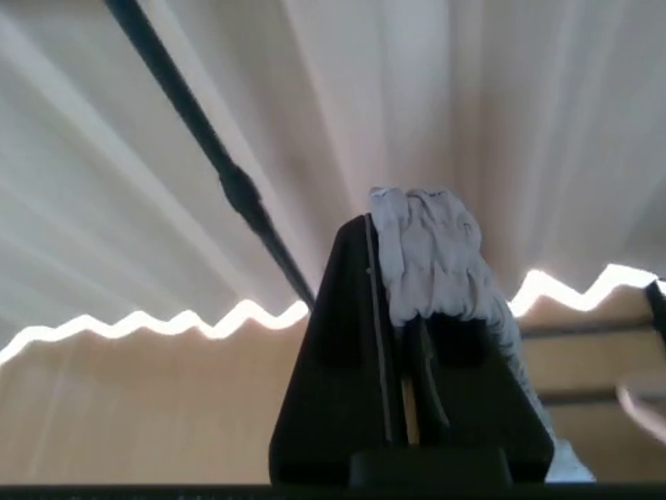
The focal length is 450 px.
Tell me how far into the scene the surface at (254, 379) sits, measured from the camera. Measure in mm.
Maybe 1230 millimeters.
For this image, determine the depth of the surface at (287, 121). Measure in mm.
About 651 millimeters.
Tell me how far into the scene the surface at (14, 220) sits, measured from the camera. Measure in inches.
Somewhere near 34 inches.
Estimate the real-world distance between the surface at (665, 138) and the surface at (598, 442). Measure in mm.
675 millimeters
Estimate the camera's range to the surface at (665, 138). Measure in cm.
It's about 63 centimeters away.
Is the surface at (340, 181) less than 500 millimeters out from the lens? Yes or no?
no
